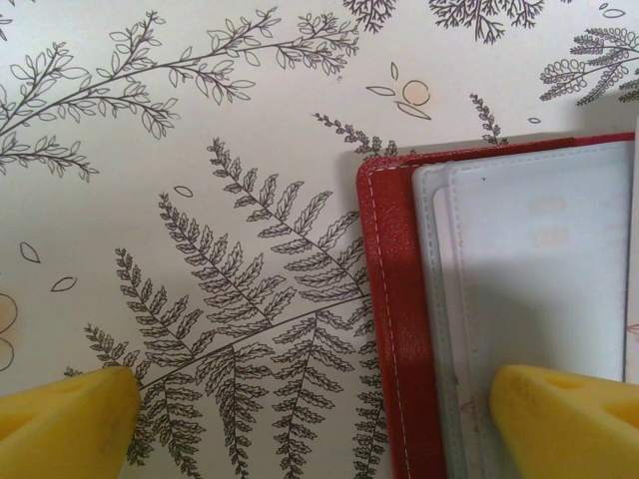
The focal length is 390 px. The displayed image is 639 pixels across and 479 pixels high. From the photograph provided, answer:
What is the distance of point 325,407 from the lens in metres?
0.099

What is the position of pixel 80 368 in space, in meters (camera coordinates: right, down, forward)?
(-0.062, 0.033, 0.099)

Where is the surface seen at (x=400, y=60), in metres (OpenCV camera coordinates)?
(0.021, -0.050, 0.107)

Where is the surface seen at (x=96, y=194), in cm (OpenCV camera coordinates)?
(-6.0, -1.2, 10.2)

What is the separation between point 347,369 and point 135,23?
0.359 ft

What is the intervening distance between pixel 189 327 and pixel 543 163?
0.316 feet

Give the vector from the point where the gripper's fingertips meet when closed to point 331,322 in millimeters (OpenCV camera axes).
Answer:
(1, -13, 7)

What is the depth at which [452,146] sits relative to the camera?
105mm

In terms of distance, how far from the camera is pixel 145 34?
0.345 ft

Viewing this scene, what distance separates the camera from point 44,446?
6.4cm

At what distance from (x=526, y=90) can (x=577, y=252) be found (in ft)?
0.154

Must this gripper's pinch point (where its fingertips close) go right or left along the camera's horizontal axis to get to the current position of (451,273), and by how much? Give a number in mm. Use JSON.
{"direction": "right", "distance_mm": 28}

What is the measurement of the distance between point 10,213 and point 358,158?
93 millimetres

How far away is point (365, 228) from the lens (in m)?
0.095

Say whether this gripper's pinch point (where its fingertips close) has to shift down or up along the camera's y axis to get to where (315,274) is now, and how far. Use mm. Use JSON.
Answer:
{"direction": "up", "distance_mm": 25}

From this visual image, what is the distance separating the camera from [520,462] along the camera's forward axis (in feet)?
0.273

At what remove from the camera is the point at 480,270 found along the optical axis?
9.1cm

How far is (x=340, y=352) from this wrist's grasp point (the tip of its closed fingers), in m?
0.009

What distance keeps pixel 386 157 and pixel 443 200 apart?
0.019m

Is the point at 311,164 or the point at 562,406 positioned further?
the point at 311,164

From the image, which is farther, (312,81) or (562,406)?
(312,81)

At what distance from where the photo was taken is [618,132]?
107 mm

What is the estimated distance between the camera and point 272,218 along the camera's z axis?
103mm
